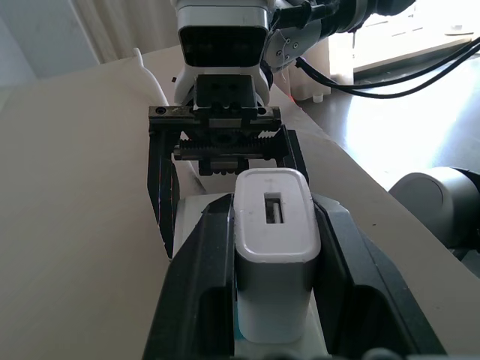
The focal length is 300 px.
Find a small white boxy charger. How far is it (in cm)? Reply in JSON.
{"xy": [271, 256], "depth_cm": 7.0}
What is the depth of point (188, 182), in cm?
22.4
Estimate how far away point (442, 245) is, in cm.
15.9
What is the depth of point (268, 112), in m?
0.167
